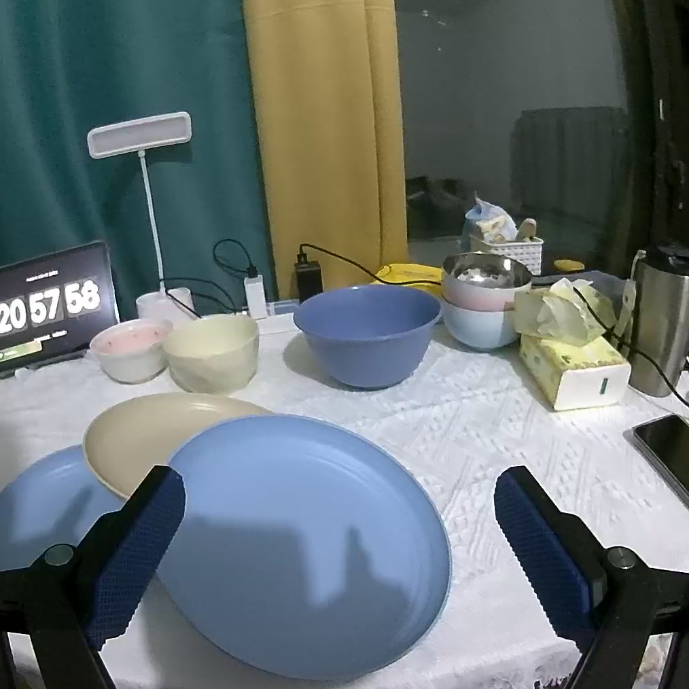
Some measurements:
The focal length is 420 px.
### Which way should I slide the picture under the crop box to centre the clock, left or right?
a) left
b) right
b) right

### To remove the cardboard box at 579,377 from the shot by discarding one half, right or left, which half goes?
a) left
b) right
b) right

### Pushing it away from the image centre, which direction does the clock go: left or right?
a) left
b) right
a) left

